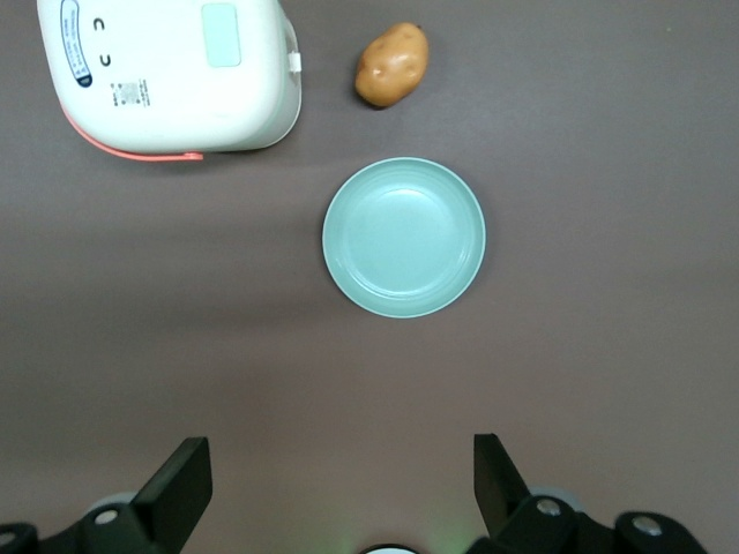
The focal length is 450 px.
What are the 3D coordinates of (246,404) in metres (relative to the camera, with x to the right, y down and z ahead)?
(-0.179, 0.177, 0.620)

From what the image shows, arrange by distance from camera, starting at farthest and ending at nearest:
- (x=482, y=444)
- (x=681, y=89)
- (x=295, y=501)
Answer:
1. (x=295, y=501)
2. (x=681, y=89)
3. (x=482, y=444)

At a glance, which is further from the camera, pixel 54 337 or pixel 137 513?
pixel 54 337

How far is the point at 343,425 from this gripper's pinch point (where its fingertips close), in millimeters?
497

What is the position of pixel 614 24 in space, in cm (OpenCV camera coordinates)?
(27.6, -29.1, 50.6)

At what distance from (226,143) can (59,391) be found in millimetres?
479

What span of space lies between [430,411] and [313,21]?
51.6 cm

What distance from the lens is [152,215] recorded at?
55.9cm

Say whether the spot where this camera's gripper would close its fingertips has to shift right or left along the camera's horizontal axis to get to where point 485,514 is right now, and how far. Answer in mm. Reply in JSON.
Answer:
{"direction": "right", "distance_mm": 40}

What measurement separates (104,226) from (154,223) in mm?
65

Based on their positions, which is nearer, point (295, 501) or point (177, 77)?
point (177, 77)

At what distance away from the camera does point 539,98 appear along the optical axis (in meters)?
0.525

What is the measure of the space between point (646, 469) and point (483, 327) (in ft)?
1.101

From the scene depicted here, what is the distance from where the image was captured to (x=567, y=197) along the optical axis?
1.814ft

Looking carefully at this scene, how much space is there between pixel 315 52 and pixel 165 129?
22.9 centimetres

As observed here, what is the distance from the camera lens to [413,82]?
48.2cm

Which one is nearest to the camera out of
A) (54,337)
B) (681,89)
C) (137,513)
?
(137,513)

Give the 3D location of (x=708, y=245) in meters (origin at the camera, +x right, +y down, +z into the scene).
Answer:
(0.429, -0.042, 0.567)

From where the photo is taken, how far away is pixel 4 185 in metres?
0.551

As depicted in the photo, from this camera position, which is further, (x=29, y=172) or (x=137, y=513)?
(x=29, y=172)

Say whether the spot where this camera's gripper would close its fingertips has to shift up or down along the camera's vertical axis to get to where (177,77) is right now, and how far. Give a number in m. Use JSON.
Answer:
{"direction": "up", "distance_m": 0.212}

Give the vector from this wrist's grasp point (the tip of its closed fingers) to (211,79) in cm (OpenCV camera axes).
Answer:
(-11.9, -21.1, 19.5)

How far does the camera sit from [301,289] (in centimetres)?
58.1

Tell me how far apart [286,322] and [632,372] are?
0.477m

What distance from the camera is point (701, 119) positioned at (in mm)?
530

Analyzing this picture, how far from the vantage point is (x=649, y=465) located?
0.643 m

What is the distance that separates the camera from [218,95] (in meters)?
0.354
